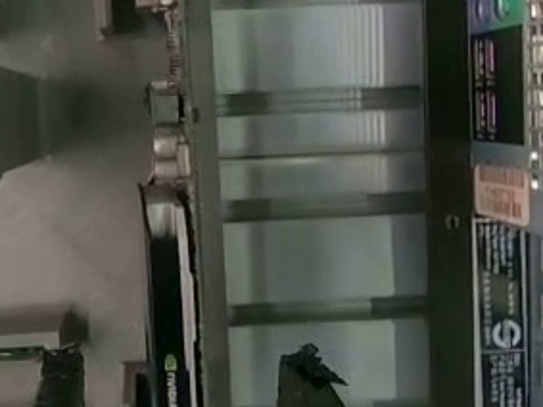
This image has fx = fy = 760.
Operator: Okay, the spot at (x=4, y=160) versus the spot at (x=154, y=204): which one's closer to the camera? Use a full sentence.
Robot: Of the spot at (x=4, y=160) and the spot at (x=154, y=204), the camera is closer to the spot at (x=4, y=160).
Operator: Okay, the spot at (x=501, y=118) versus the thin dark green-black gpu card at (x=179, y=248): which one's closer to the camera? Use a full sentence.
Robot: Of the spot at (x=501, y=118) and the thin dark green-black gpu card at (x=179, y=248), the camera is closer to the thin dark green-black gpu card at (x=179, y=248).
Operator: What's the 3D distance the thin dark green-black gpu card at (x=179, y=248) to the spot at (x=60, y=202) (inches)? Use a full sentence.
Robot: The segment joining the thin dark green-black gpu card at (x=179, y=248) and the spot at (x=60, y=202) has a length of 3.4 inches.
Operator: Measure how far the spot at (x=79, y=273) and the spot at (x=313, y=116) are from each other. Report lengths in inches. Use a full sentence.
Robot: The distance from the spot at (x=79, y=273) to the spot at (x=313, y=116) is 4.1 inches.
Operator: The spot at (x=486, y=22) is how far from the camera (inches)? Use a full sentence.
Robot: The z-distance from the camera to the spot at (x=486, y=22) is 10.2 inches.
Operator: Quick one: depth of the spot at (x=79, y=273) (inches)? Tell me briefly.
Robot: The spot at (x=79, y=273) is at a depth of 10.9 inches.
Operator: I need the actual distance from the spot at (x=486, y=22) to the spot at (x=154, y=204), not the on-screen one. Report lengths in inches. Use a full sentence.
Robot: The distance from the spot at (x=486, y=22) to the spot at (x=154, y=204) is 5.1 inches.
Operator: What's the distance from my viewpoint to the spot at (x=313, y=116) (inches)? Use a full sentence.
Robot: The z-distance from the camera to the spot at (x=313, y=116) is 11.3 inches.
